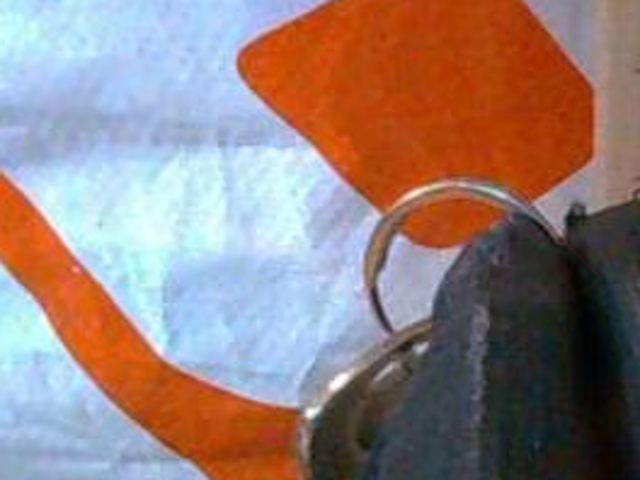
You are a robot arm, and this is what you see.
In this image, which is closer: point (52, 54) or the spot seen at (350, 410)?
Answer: the spot seen at (350, 410)
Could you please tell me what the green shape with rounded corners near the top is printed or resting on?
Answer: The shape is orange, not green; it's on a pale, wrinkled surface.
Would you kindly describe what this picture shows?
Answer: It is a blurry close-up of dark gripper fingers at the lower right by a shiny metal ring and another curved metallic piece, over a pale, wrinkled surface with bold orange shapes.
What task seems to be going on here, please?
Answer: The dark gripper seems to be grasping or handling a shiny metal ring-like object.
